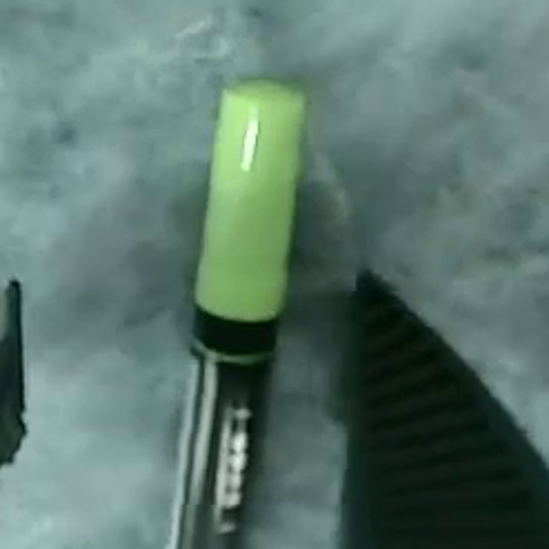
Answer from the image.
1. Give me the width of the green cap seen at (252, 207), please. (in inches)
Around 0.4 inches, I'd say.
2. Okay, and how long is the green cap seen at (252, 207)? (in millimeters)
It measures roughly 29 millimeters.
